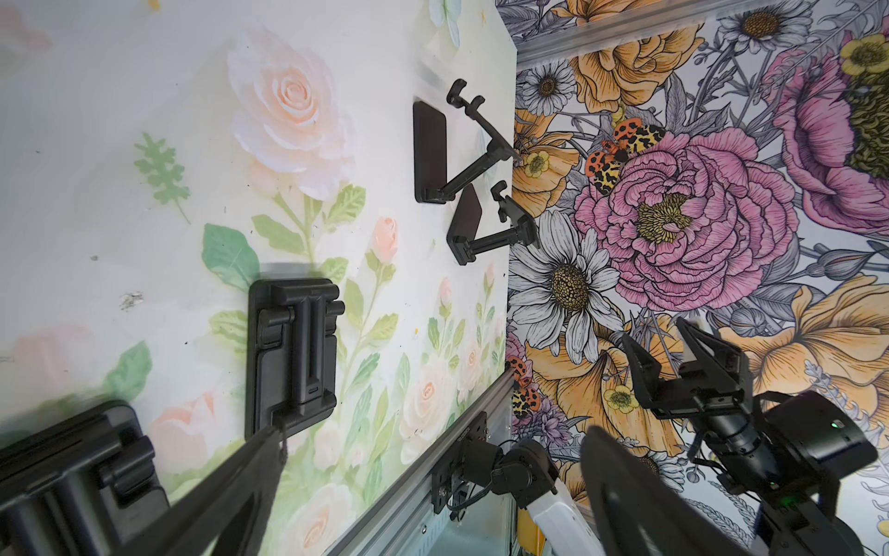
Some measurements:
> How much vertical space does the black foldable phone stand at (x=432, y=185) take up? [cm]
It's 10.3 centimeters tall.
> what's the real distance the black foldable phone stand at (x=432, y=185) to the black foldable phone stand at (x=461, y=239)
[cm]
approx 9.4 centimeters
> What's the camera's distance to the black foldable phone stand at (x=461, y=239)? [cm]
About 46.6 centimeters.
